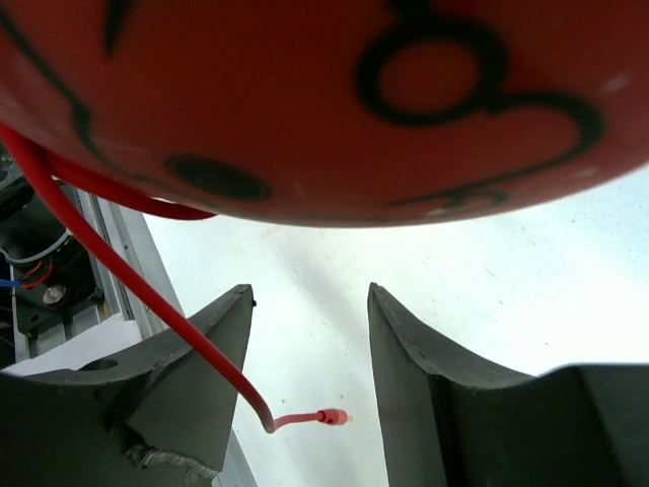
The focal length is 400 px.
the plug at (x=333, y=417) left-right offset (cm): 1.1 to the right
